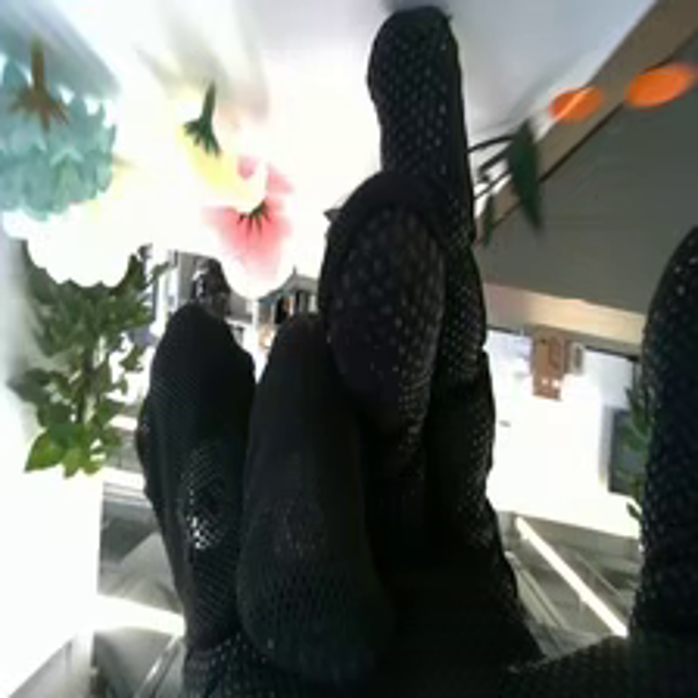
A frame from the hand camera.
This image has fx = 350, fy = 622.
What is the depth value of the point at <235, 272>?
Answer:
The range from the camera to the point at <235, 272> is 186 millimeters.
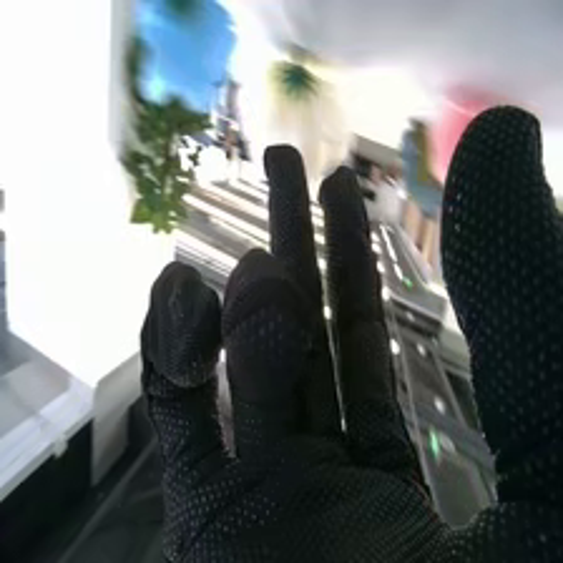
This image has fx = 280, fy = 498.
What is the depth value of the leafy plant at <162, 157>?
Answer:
The range from the camera to the leafy plant at <162, 157> is 3280 millimeters.
